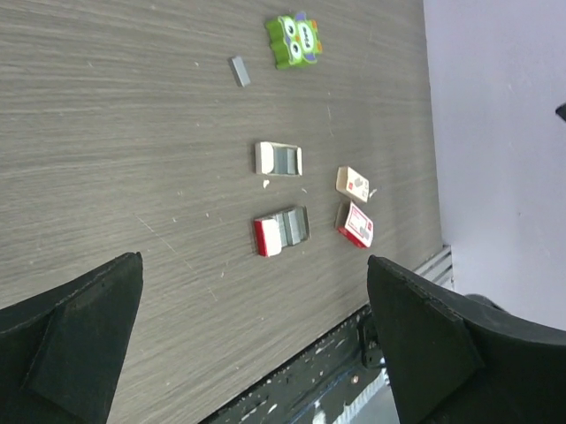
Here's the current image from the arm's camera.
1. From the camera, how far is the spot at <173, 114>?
Around 30.7 centimeters.
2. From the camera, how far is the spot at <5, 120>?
Around 21.5 centimeters.
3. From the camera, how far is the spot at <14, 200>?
Around 21.8 centimeters.
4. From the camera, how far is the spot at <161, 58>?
Around 29.9 centimeters.
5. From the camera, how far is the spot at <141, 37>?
Around 28.5 centimeters.
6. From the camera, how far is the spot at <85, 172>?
Around 25.0 centimeters.
